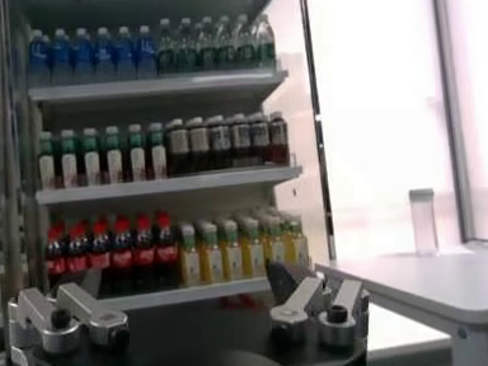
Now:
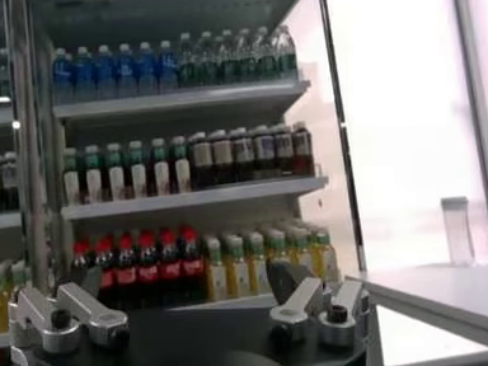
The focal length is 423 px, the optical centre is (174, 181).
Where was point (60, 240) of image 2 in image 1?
[34, 225]
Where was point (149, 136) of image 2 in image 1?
[126, 122]
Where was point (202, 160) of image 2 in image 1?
[179, 147]
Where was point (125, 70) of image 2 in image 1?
[103, 54]
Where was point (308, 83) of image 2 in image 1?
[285, 73]
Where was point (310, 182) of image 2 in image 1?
[285, 171]
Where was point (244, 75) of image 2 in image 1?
[223, 63]
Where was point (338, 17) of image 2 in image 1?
[319, 8]
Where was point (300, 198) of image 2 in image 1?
[275, 187]
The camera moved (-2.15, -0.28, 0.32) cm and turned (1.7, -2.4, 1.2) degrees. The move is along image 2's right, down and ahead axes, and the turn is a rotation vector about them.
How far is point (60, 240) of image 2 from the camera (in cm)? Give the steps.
Same point in image 1: (34, 225)
Lens distortion: small
With the camera's turn undone = (34, 225) rotated by (-1.7, 2.4, -1.2) degrees = (54, 240)
Parallax in x = 54 - 60 = -6 px, too small to triangulate
Estimated depth ≈ 132.6 cm
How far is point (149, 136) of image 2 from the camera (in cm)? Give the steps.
Same point in image 1: (126, 122)
Lens distortion: small
With the camera's turn undone = (126, 122) rotated by (-1.7, 2.4, -1.2) degrees = (143, 136)
Parallax in x = 143 - 149 = -6 px, too small to triangulate
Estimated depth ≈ 169.7 cm
